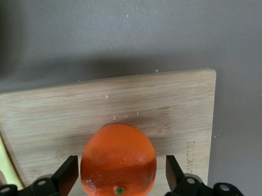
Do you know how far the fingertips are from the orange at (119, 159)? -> 1.5 inches.
